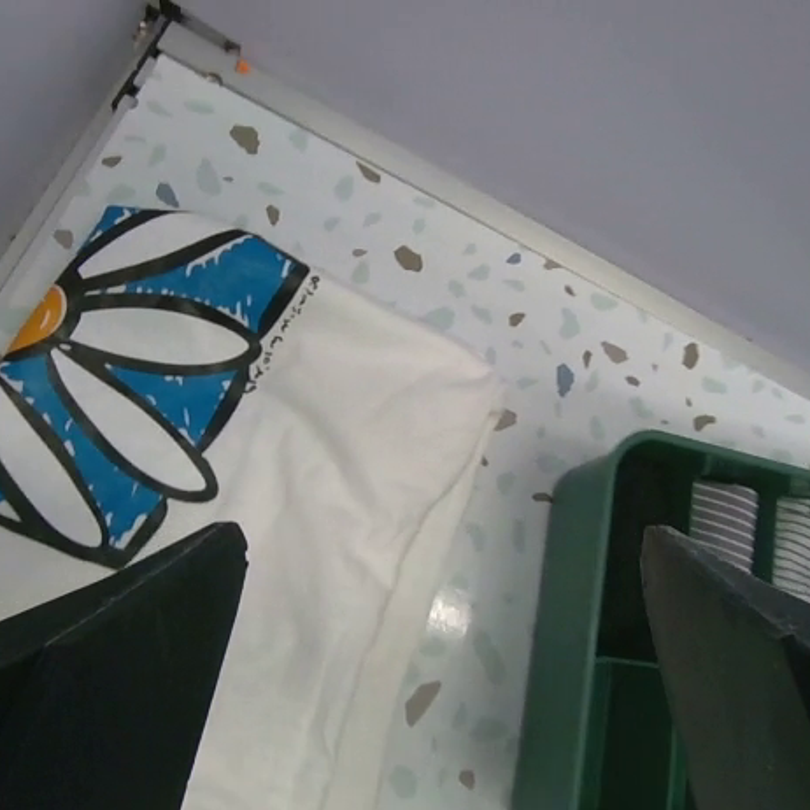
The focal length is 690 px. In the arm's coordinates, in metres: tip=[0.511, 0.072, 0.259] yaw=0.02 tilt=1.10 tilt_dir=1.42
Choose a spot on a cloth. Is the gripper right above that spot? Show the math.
Cloth: pixel (193, 381)
Where the gripper would land: (316, 568)
Gap right in the image ≈ -0.068 m
Gap up in the image ≈ 0.093 m
Image right, in the arm's axes = (cos(yaw), sin(yaw)) = (cos(0.02), sin(0.02)) = (1.000, 0.020)
Image up, in the arm's axes = (-sin(yaw), cos(yaw)) = (-0.020, 1.000)
Move = gap right × image right + gap up × image up = -0.068 × (1.000, 0.020) + 0.093 × (-0.020, 1.000) = (-0.070, 0.092) m
Goal = tip + move = (0.511, 0.072) + (-0.070, 0.092) = (0.441, 0.164) m
Length of the move = √((-0.070)² + 0.092²) = 0.116 m
Lined up (within 0.02 m)? 0.116 ≥ 0.02, so no
